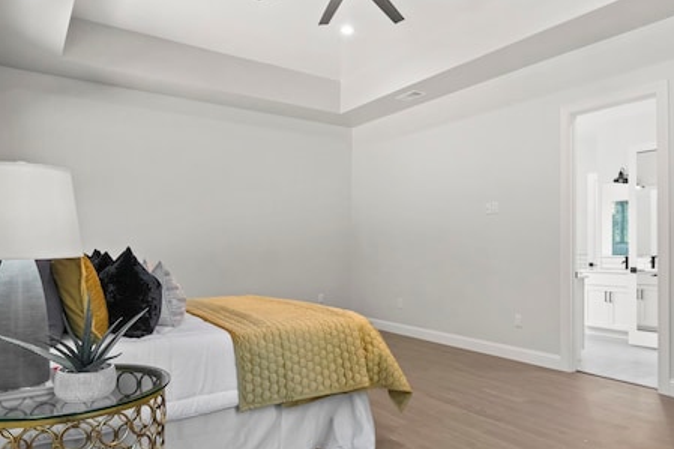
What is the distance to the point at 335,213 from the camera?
683cm

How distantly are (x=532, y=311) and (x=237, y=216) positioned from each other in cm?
338

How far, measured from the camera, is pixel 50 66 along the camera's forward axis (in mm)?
4841

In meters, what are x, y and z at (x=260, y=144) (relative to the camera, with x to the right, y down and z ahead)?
(-0.91, -0.95, 6.24)

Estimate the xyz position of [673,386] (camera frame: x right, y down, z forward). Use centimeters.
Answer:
(242, 117, 356)

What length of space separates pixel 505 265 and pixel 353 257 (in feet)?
8.13

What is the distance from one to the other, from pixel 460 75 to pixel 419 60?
0.44 m

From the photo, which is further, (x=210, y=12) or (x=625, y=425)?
(x=210, y=12)

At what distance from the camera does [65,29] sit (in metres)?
4.05

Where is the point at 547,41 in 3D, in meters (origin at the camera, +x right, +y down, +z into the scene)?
(1.70, -1.47, 4.13)

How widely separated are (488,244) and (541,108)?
1358 mm

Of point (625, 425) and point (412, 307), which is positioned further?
point (412, 307)

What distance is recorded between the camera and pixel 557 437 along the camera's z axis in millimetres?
2818

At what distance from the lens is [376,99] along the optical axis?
18.7 ft

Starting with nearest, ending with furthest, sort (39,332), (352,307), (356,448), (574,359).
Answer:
(39,332)
(356,448)
(574,359)
(352,307)

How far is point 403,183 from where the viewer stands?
6.15 meters

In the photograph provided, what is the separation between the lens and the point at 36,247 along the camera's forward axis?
4.88 ft

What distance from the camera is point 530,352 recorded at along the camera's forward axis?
4.56 m

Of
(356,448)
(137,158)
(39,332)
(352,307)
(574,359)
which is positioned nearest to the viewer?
(39,332)

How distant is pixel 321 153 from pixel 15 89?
335cm

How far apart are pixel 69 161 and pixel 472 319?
169 inches

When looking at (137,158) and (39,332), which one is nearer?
(39,332)

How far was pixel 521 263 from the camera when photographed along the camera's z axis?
4.73m
